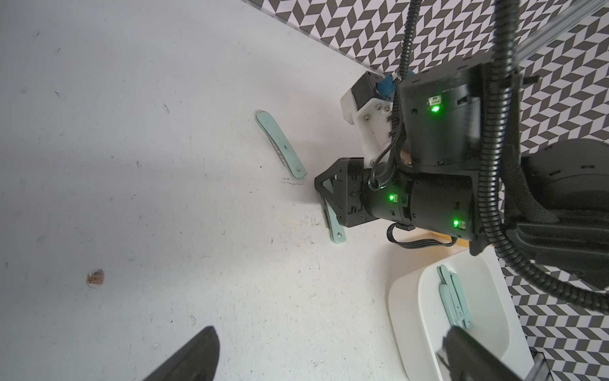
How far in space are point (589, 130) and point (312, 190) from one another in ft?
2.32

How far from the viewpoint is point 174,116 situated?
26.9 centimetres

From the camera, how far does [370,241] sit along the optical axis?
357 millimetres

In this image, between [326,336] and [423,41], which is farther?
[423,41]

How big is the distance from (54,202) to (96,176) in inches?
1.21

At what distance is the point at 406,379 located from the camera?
0.972 feet

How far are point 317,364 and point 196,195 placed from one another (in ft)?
0.71

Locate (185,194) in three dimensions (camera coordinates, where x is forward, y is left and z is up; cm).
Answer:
(24.3, 11.9, -0.5)

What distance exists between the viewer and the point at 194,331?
0.20m

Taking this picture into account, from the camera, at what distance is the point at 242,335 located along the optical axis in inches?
8.68

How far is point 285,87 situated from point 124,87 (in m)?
0.21

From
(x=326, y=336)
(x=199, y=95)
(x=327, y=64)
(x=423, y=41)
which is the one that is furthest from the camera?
(x=423, y=41)

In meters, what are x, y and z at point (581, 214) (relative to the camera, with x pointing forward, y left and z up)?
(0.112, -0.151, -0.011)

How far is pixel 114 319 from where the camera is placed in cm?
18.3

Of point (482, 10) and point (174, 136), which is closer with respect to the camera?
point (174, 136)

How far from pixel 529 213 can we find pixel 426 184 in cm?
6.8

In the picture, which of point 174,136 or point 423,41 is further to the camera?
point 423,41

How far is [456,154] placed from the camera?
5.87 inches

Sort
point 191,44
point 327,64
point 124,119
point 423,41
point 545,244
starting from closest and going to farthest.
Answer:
point 545,244, point 124,119, point 191,44, point 327,64, point 423,41

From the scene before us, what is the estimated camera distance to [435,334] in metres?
0.35

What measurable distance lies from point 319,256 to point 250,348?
124 millimetres

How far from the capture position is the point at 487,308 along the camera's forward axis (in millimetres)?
400

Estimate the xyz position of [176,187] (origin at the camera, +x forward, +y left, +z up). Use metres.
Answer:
(0.241, 0.127, 0.001)
